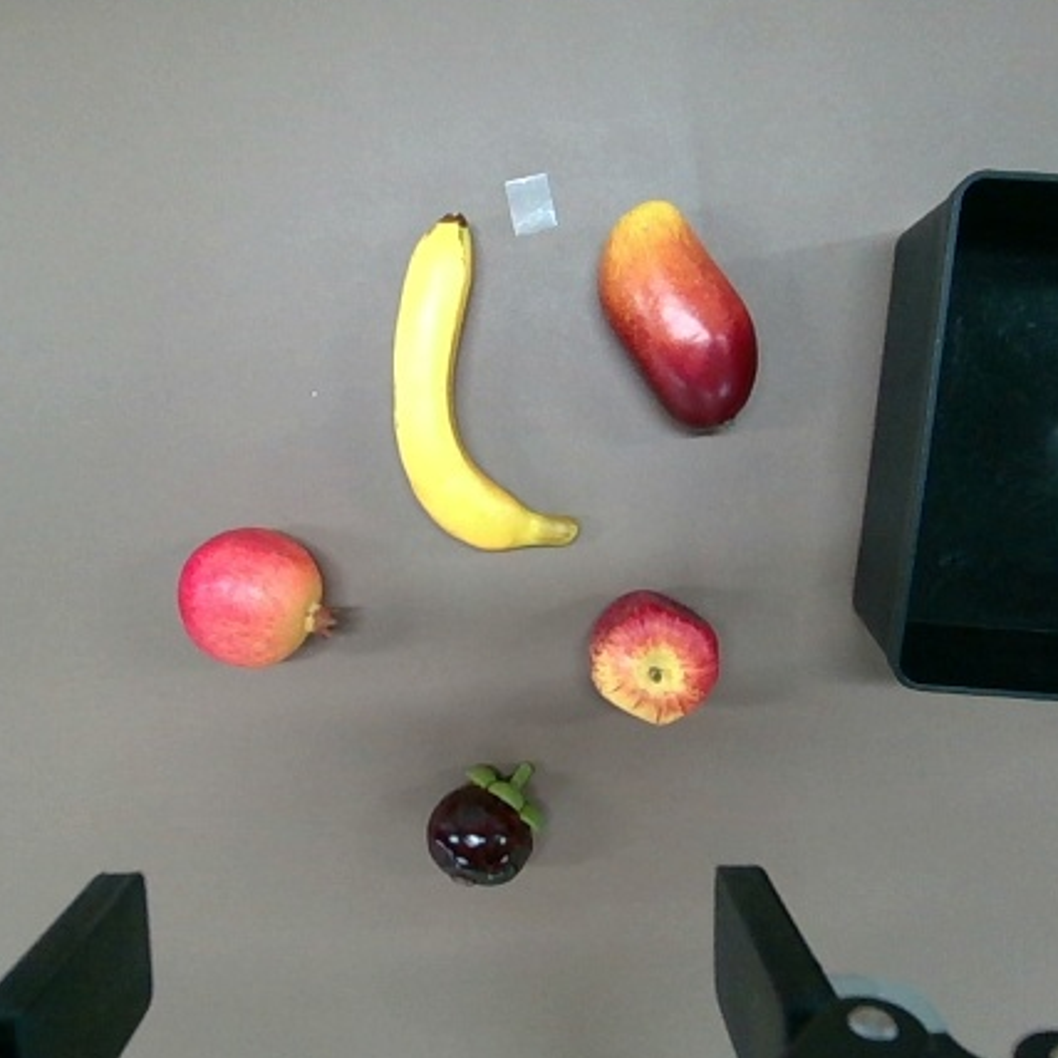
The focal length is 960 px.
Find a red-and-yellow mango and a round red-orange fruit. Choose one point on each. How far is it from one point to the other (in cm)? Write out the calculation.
Red-and-yellow mango: pixel (680, 315), depth ≈ 48.5 cm
Round red-orange fruit: pixel (253, 598), depth ≈ 51.0 cm
Gap across the image ≈ 26.5 cm
Depth gap = 51.0 - 48.5 = 2.5 cm
Distance = √(gap across the image² + depth gap²) = √(26.5² + 2.5²) = 26.6 cm
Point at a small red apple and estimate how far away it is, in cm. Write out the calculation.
Pixel: (652, 657)
Edges: (592, 627), (712, 687)
Apparent size = √((712 - 592)² + (687 - 627)²) = 134 px
True size ≈ 7.1 cm
Depth = focal length · true size / apparent size = 960 · 7.1 / 134 = 50.9 cm
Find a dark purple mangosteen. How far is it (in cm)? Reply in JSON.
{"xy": [484, 831], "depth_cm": 53.8}
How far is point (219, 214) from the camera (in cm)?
54.2
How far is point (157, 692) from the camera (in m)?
0.593
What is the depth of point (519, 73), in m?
0.521
